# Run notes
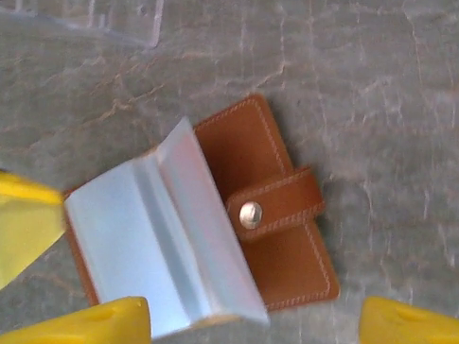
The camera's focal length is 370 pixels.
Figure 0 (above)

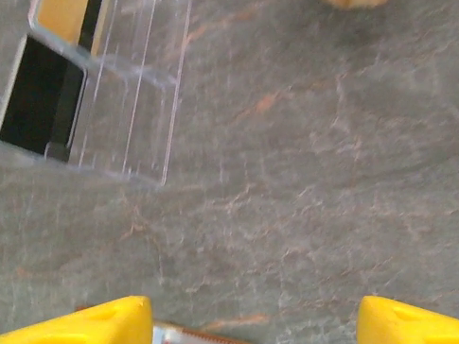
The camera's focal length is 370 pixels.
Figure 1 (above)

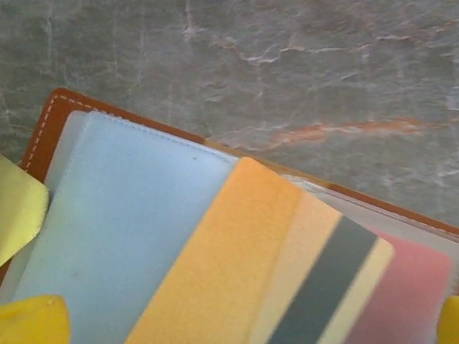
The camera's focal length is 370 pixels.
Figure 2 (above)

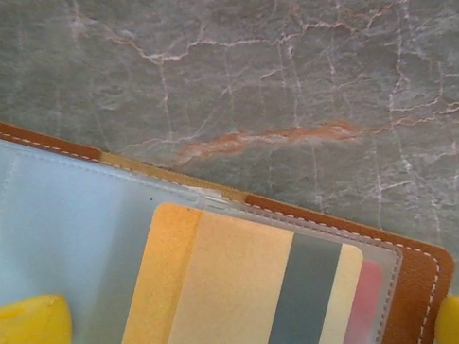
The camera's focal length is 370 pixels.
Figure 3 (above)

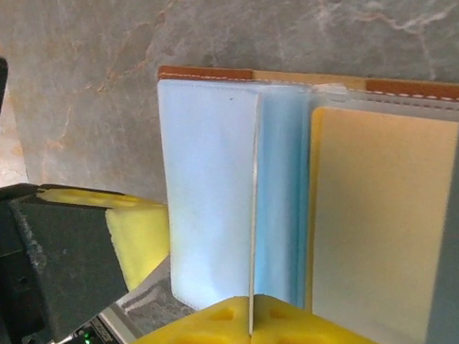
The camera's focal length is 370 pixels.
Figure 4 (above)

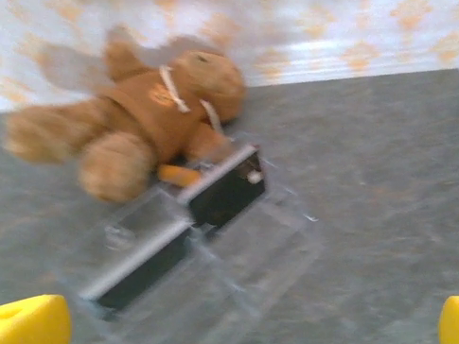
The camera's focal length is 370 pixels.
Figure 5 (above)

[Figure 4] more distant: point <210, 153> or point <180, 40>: point <180, 40>
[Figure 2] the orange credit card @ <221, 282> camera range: 112 millimeters
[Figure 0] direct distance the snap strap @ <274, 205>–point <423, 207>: 67 millimeters
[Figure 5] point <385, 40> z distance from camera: 565 millimeters
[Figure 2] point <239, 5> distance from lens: 134 millimeters
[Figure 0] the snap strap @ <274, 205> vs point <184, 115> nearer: the snap strap @ <274, 205>
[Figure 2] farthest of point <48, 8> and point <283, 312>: point <48, 8>
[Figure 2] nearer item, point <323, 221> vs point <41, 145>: point <323, 221>
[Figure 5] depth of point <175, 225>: 281 millimeters
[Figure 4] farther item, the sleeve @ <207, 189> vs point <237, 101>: the sleeve @ <207, 189>
